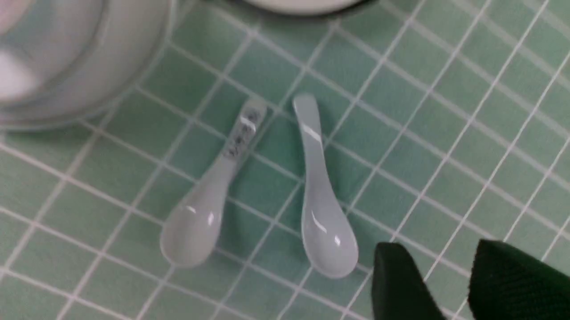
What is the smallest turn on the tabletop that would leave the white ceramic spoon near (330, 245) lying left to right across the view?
77 deg
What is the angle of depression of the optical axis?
77 deg
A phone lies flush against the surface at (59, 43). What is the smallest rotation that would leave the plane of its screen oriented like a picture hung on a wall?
79 deg
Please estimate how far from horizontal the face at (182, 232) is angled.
26 deg
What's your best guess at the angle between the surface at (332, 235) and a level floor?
26 deg
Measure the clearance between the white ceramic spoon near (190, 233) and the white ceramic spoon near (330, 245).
2.1 cm
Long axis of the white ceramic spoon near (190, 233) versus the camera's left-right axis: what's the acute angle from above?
62 deg
